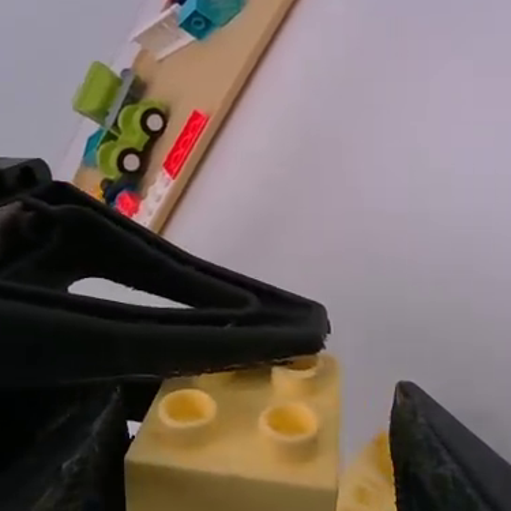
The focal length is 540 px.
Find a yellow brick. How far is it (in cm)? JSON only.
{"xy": [232, 458], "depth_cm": 8.2}
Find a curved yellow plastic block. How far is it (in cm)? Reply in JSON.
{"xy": [365, 504], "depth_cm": 21.2}
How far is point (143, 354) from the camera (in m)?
0.09
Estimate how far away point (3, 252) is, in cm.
11.3
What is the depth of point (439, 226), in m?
0.28
